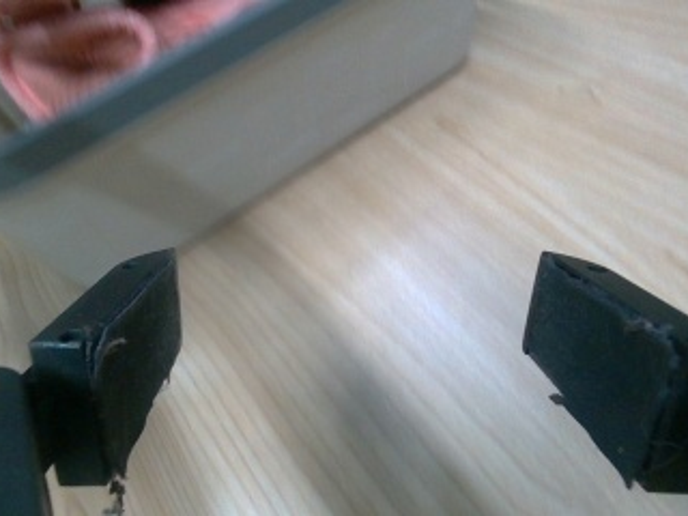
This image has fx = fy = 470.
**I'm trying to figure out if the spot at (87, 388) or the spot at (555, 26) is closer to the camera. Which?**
The spot at (87, 388) is closer to the camera.

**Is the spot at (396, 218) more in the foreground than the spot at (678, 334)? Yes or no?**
No.

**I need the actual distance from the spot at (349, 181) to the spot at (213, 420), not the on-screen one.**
I get 12.3 centimetres.

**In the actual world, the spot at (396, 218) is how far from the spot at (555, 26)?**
My estimate is 16.1 centimetres.

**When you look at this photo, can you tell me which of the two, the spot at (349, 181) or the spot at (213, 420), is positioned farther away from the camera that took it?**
That's the spot at (349, 181).

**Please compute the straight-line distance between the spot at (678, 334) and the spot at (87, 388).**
Just about 8.1 centimetres.

